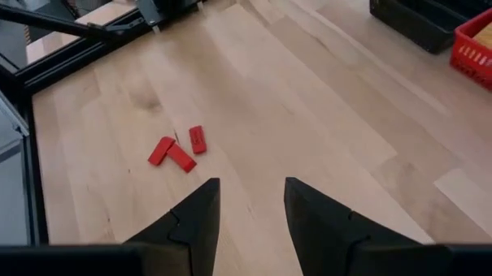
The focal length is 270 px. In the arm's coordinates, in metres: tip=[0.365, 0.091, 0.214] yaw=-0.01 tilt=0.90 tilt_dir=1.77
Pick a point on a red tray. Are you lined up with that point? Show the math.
Red tray: pixel (471, 60)
Where the gripper would land if lowered straight down: (288, 256)
Error right in the picture ≈ 0.259 m
Error up in the picture ≈ 0.230 m
Picture right, in the arm's axes = (cos(yaw), sin(yaw)) = (cos(-0.01), sin(-0.01)) = (1.000, -0.010)
Picture up, in the arm's axes = (-sin(yaw), cos(yaw)) = (0.010, 1.000)
Move = error right × picture right + error up × picture up = 0.259 × (1.000, -0.010) + 0.230 × (0.010, 1.000) = (0.261, 0.227) m
New position = tip + move = (0.365, 0.091) + (0.261, 0.227) = (0.626, 0.318) m
Distance to move = √(0.261² + 0.227²) = 0.346 m
Lined up (within 0.02 m)? 0.346 ≥ 0.02, so no
